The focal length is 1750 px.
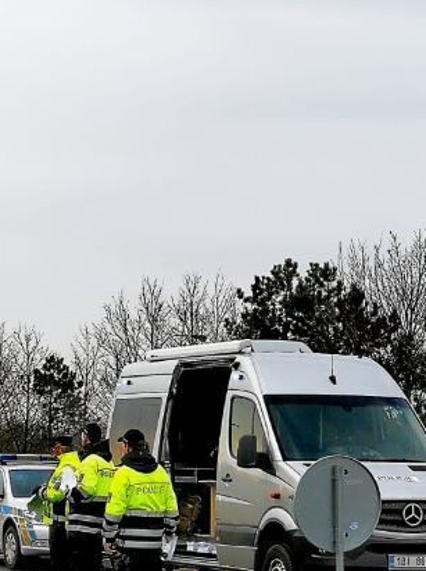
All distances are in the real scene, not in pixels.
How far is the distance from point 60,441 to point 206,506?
209 cm

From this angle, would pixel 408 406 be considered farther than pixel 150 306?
No

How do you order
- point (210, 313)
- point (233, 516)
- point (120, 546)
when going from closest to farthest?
point (120, 546)
point (233, 516)
point (210, 313)

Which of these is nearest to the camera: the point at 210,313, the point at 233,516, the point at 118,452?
the point at 233,516

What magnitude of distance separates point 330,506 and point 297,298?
52.8 m

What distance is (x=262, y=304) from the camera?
69.5 m

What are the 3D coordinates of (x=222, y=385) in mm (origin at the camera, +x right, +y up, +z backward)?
(118, -1203, -21049)

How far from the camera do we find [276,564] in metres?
17.8

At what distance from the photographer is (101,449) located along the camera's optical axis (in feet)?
57.6

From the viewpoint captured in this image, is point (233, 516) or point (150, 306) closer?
point (233, 516)

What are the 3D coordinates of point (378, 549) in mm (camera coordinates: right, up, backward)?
(1618, -2582, -17124)

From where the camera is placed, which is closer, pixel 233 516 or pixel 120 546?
pixel 120 546

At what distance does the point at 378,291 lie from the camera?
2445 inches

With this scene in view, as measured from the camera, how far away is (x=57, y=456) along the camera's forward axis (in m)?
19.2

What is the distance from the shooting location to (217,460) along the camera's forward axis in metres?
19.5

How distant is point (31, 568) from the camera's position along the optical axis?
2579 centimetres

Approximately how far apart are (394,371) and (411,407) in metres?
39.6

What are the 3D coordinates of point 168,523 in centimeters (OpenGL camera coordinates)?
(-38, -204, -1492)

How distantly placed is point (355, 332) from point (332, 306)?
9.95 feet

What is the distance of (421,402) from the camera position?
58412mm

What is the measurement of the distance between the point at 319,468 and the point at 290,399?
6.16 metres

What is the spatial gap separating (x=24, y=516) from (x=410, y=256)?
37.4m

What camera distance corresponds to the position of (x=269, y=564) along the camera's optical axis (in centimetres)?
1795
